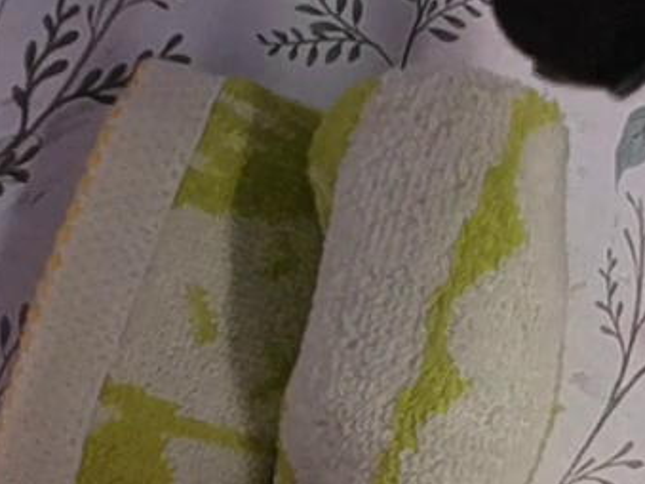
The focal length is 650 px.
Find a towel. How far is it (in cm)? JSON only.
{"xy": [419, 404], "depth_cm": 8.0}
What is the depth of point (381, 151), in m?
0.086
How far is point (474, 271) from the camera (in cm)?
8.3
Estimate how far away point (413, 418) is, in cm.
8.0
